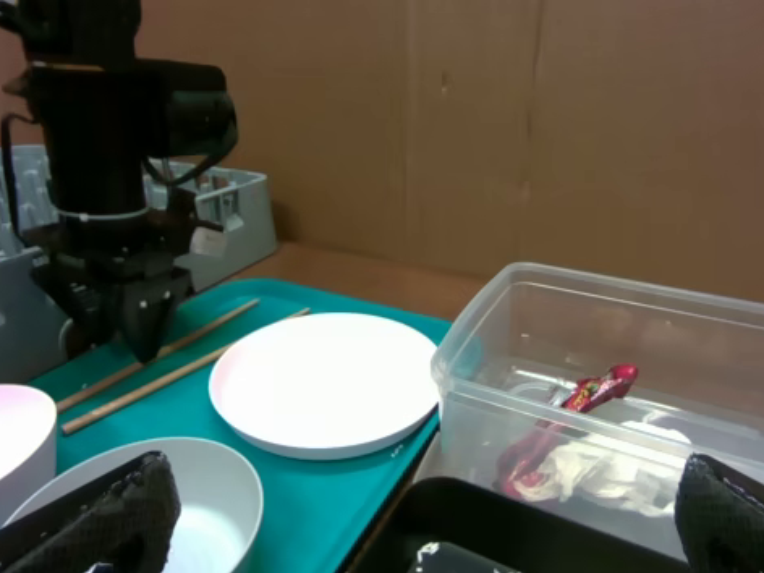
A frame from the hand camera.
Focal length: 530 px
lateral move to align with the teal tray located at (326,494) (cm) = 6.3 left
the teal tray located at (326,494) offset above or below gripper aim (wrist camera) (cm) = 18.2 down
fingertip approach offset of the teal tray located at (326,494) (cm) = 17.4
